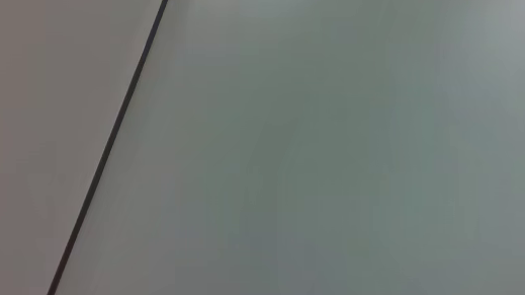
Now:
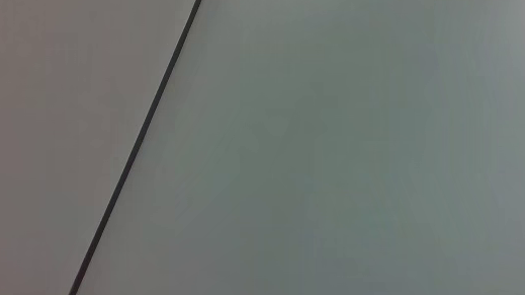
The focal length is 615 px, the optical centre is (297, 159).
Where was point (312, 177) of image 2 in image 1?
[281, 211]
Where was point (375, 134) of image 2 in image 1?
[345, 162]
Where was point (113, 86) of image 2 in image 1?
[65, 128]
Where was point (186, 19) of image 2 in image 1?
[141, 53]
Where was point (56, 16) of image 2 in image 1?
[0, 57]
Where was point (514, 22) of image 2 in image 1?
[476, 42]
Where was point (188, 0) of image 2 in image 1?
[142, 33]
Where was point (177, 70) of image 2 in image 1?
[134, 107]
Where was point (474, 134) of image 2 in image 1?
[445, 156]
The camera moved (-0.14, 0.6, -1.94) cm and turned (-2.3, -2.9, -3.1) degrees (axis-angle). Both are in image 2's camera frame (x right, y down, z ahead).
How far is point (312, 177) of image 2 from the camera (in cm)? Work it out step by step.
In image 1: (281, 211)
Lens distortion: small
With the camera's turn undone = (281, 211) rotated by (2.3, 2.9, 3.1) degrees = (310, 186)
Parallax in y = 186 - 177 = 9 px, too small to triangulate
Depth ≈ 48.5 cm
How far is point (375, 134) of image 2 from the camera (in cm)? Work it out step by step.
In image 1: (345, 162)
Lens distortion: small
With the camera's turn undone = (345, 162) rotated by (2.3, 2.9, 3.1) degrees = (377, 141)
Parallax in y = 141 - 134 = 7 px, too small to triangulate
Depth ≈ 52.8 cm
